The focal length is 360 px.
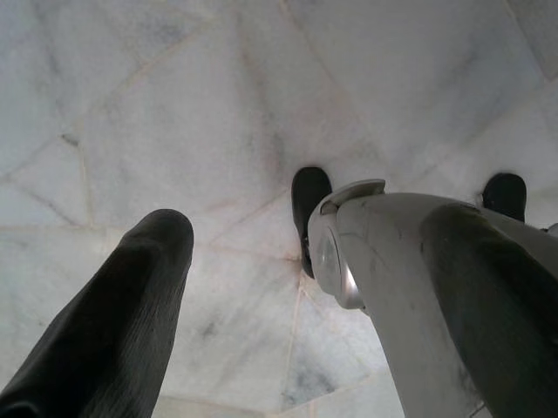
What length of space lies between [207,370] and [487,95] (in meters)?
0.675

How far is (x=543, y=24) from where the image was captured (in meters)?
0.556

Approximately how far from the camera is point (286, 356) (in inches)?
24.88

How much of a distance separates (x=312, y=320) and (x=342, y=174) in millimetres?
261

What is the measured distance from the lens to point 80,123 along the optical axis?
583 millimetres

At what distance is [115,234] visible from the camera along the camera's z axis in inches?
24.01

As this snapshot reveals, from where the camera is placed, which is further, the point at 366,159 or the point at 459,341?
the point at 366,159

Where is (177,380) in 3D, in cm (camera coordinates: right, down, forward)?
(-19.2, 32.1, 64.2)

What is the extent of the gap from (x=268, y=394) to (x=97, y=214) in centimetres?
44.6

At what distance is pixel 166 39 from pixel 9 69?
0.874ft

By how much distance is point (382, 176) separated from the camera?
585 mm

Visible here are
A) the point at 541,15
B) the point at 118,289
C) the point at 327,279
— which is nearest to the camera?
the point at 118,289

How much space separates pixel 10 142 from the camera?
59.1 cm

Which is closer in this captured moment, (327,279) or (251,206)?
(327,279)

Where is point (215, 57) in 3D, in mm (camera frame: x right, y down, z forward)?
(-106, -241, 563)

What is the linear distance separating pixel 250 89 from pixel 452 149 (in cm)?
34.4

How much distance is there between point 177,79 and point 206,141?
10.9cm

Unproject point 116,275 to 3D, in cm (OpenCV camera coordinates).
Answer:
(-3.2, 1.3, 6.7)

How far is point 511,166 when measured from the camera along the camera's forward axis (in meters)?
0.579

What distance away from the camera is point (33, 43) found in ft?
1.866

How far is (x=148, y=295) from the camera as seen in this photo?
67 millimetres

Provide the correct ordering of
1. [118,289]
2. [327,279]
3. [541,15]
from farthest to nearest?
[541,15]
[327,279]
[118,289]
